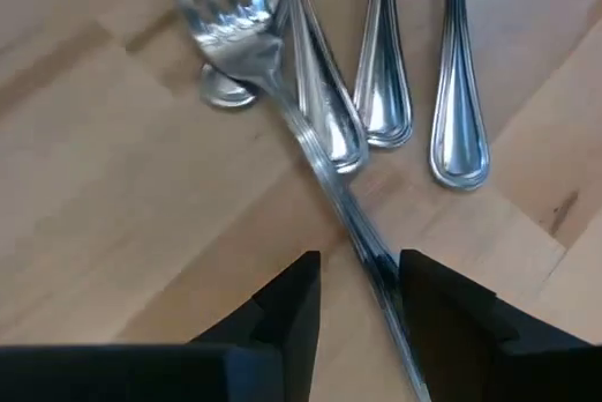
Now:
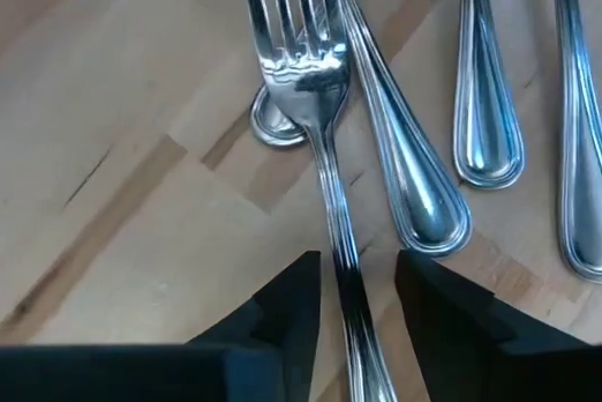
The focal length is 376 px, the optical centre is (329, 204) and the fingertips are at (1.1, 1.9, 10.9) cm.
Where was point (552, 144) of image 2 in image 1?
[432, 77]
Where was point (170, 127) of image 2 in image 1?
[99, 16]
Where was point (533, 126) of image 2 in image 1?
[419, 63]
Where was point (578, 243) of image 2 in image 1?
[443, 158]
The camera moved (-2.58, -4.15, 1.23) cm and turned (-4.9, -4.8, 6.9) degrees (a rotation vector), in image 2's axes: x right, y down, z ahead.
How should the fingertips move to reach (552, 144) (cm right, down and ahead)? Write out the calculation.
In image 1: (432, 77)
Lens distortion: small
Corrected for the turn = (432, 77) rotated by (4.9, 4.8, -6.9) degrees = (452, 22)
Shift in y = 22 - 144 = -122 px
Pixels from centre = 22 - 204 = -182 px
Depth = (focal length * move down - pixels from centre * move ahead) / shift = (376 * (-4.15) - (-182) * 1.23) / (-122) = (-1560.4 - (-223.86)) / (-122) = -1336.54 / (-122) = 11.0 cm
Right of the camera = (x - centre x) * depth / focal length = (552 - 329) * 11.0 / 376 = 6.5 cm
Down from the camera = (y - centre y) * depth / focal length = (144 - 204) * 11.0 / 376 = -1.8 cm
Offset = (right, down, depth) - fingertips = (6.5, -1.8, 11.0) - (1.1, 1.9, 10.9) = (5.4, -3.7, 0.1) cm
Between the fingers? no
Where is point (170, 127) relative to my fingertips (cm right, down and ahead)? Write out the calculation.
In image 1: (99, 16)
Lens distortion: small
Corrected for the turn = (99, 16) rotated by (4.9, 4.8, -6.9) degrees = (109, 12)
Shift in y = 12 - 127 = -115 px
Pixels from centre = 12 - 204 = -192 px
Depth = (focal length * move down - pixels from centre * move ahead) / shift = (376 * (-4.15) - (-192) * 1.23) / (-115) = (-1560.4 - (-236.16)) / (-115) = -1324.24 / (-115) = 11.5 cm
Right of the camera = (x - centre x) * depth / focal length = (170 - 329) * 11.5 / 376 = -4.9 cm
Down from the camera = (y - centre y) * depth / focal length = (127 - 204) * 11.5 / 376 = -2.4 cm
Offset = (right, down, depth) - fingertips = (-4.9, -2.4, 11.5) - (1.1, 1.9, 10.9) = (-6.0, -4.3, 0.6) cm
Between the fingers? no
